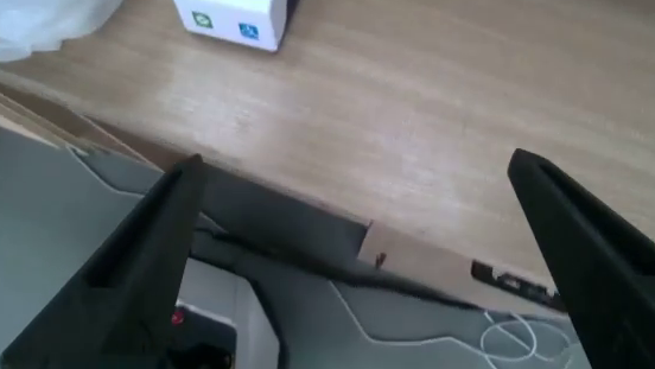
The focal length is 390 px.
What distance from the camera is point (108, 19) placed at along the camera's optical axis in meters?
0.38

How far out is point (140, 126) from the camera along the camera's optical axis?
35.6cm

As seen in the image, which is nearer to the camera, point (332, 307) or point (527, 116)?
point (527, 116)

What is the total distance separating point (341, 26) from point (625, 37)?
27.1 cm

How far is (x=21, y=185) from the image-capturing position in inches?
44.15

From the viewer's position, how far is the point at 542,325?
101.1 centimetres

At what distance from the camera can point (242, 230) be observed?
1056 mm

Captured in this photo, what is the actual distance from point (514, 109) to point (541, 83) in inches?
1.52

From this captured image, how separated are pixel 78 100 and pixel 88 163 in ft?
3.00

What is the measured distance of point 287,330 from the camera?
3.311 ft

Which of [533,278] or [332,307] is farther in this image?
[332,307]

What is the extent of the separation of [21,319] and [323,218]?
84.5 cm

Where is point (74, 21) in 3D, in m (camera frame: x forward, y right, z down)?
(0.348, -0.230, -0.148)

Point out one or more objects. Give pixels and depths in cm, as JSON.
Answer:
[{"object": "scanner", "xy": [235, 1], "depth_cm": 31.6}]

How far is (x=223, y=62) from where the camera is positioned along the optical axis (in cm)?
36.3

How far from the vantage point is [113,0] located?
0.37 metres

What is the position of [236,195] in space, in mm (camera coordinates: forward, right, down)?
(1082, -253, 31)
